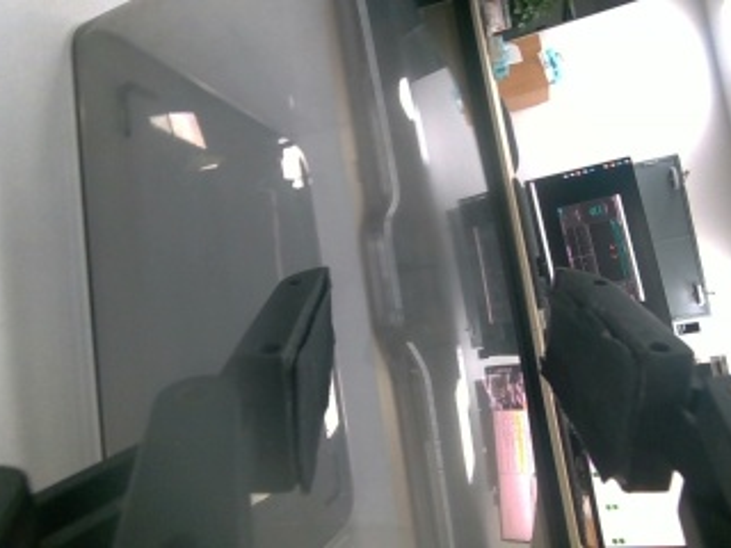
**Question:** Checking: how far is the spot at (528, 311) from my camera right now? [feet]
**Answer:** 3.4

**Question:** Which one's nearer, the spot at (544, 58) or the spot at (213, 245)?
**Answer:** spot at (213, 245)

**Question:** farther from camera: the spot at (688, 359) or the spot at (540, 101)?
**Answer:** spot at (540, 101)

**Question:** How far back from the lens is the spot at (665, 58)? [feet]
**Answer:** 11.8

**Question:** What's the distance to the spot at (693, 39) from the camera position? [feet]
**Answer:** 11.6

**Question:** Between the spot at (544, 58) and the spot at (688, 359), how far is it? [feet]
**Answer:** 14.3

